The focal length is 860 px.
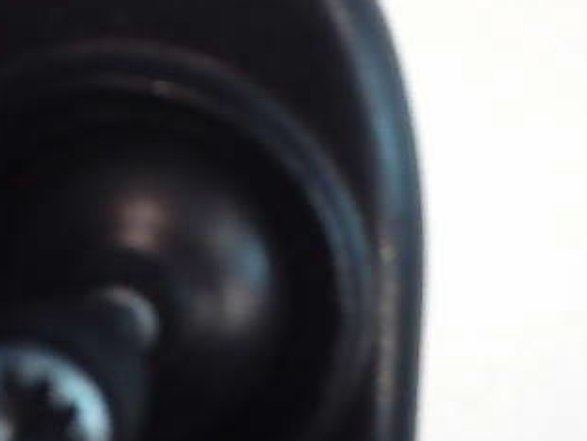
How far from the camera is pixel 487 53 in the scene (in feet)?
0.314

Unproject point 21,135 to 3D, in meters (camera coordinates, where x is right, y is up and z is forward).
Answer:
(-0.018, 0.006, 0.058)

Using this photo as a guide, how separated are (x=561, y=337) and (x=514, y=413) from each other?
11mm

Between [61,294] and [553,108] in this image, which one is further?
[553,108]

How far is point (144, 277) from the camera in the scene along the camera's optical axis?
2.23 inches

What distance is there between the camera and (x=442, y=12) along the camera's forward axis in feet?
0.311

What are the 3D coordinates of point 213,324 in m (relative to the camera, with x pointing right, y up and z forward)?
(-0.005, -0.007, 0.057)

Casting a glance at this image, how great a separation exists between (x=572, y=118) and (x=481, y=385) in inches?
1.33

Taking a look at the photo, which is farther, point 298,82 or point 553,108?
point 553,108

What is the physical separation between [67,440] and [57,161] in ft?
0.061

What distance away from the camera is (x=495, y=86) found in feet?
0.318

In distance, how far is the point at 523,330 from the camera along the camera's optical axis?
104 mm

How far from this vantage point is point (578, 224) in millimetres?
100

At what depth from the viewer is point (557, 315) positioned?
10.3 centimetres

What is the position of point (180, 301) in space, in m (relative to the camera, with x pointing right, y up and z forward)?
(-0.008, -0.005, 0.057)

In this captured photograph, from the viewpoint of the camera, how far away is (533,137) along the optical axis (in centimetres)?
9.8

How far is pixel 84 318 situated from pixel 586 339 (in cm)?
7.0

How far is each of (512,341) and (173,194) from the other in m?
0.061

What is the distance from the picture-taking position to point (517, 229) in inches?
3.96

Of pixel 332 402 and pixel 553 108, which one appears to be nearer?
pixel 332 402
